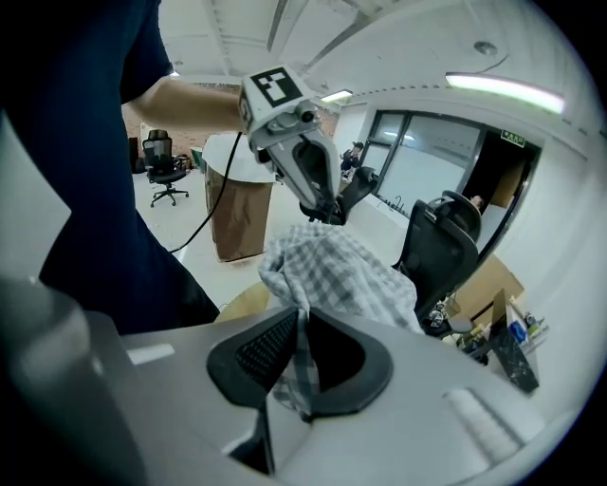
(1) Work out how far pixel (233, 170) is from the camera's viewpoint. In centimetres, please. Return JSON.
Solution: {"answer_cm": 68.9}
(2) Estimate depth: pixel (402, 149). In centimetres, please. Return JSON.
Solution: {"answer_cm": 235.5}
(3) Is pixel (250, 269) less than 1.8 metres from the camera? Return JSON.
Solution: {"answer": true}
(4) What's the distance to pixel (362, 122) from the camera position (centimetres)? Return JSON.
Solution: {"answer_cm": 283.9}
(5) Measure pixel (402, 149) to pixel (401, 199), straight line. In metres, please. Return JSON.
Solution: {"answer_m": 1.096}
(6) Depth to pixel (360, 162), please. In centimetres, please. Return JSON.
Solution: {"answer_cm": 343.7}
